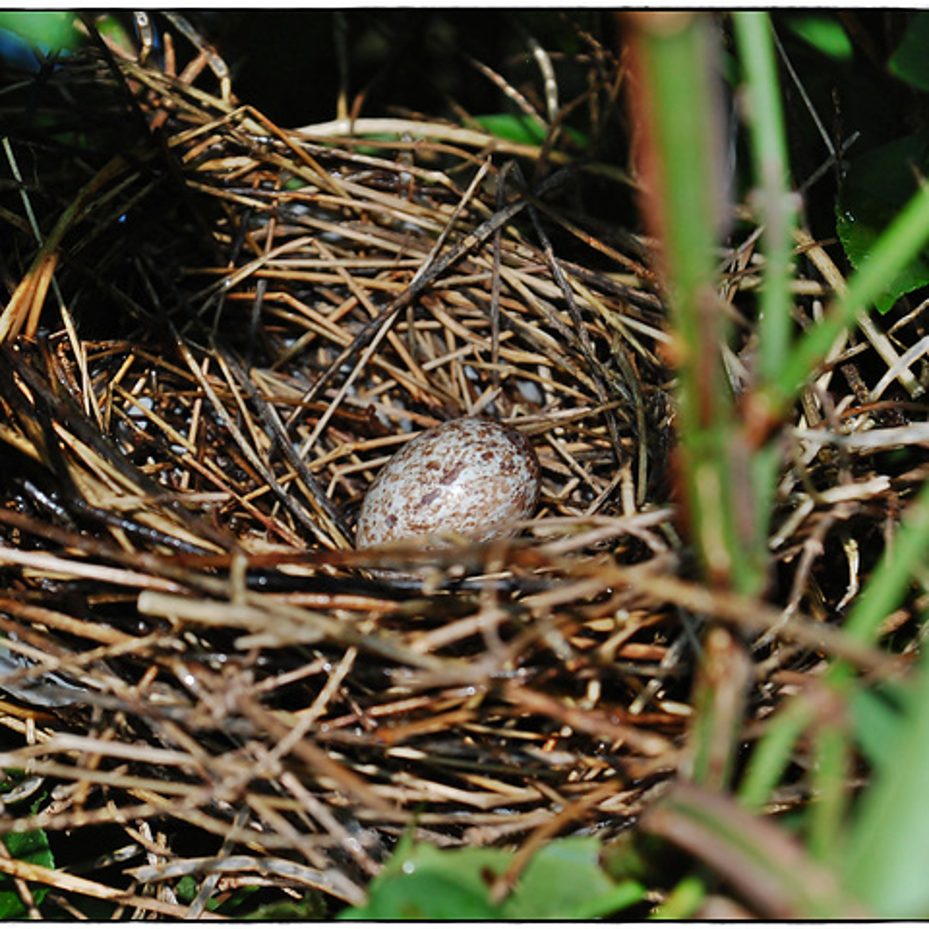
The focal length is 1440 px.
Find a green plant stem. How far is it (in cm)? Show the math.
Pixel: (691, 285)
Edges: (662, 18), (732, 587)
Size in pixels = √((732 − 662)² + (587 − 18)²) = 573 px
Actual size ≈ 6.1 cm
Depth = focal length × actual size / size in pixels = 1440 × 6.1 / 573 = 15.3 cm
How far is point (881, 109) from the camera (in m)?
0.279
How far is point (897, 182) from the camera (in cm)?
26.2
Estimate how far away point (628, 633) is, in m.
0.227
